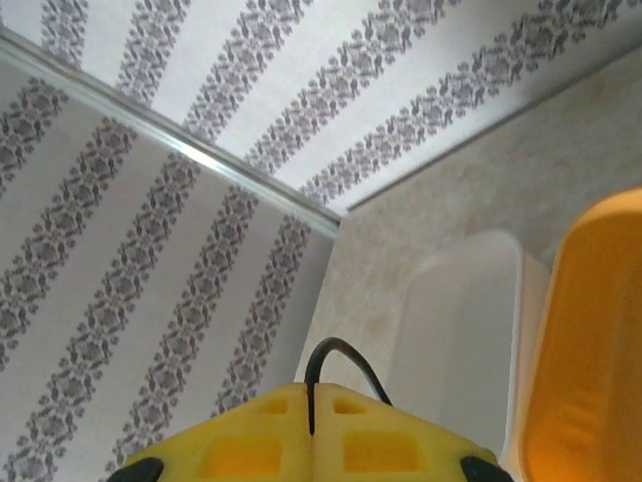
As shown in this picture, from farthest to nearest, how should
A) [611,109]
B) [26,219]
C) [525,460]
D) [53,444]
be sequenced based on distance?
[26,219]
[53,444]
[611,109]
[525,460]

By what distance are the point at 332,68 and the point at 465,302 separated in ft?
1.23

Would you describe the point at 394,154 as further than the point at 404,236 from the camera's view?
Yes

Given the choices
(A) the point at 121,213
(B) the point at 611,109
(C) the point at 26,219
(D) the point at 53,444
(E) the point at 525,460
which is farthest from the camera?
(A) the point at 121,213

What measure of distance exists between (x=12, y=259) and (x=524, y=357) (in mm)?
741

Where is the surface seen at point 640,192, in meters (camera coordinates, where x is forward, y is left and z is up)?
(0.347, -0.236, 0.036)

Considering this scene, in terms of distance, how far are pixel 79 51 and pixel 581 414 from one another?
2.878 feet

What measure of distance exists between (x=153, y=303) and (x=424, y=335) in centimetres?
50.2

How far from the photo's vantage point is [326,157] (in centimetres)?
85.8

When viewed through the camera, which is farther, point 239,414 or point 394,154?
point 394,154

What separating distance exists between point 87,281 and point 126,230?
0.11 m

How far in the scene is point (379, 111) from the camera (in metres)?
0.72

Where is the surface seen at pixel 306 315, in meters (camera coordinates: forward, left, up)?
(0.960, 0.030, -0.153)

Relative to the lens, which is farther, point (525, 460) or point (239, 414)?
point (525, 460)

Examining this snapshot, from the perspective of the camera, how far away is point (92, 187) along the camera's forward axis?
807 mm

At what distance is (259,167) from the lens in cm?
94.9

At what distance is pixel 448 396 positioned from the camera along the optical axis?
503 millimetres

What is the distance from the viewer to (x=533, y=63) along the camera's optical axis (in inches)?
22.40

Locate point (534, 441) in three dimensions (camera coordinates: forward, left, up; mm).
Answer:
(338, -153, -144)

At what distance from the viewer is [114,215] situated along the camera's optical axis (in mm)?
816

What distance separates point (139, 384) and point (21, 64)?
0.60 m

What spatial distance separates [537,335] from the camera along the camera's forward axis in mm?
391

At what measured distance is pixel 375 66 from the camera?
64.2 centimetres
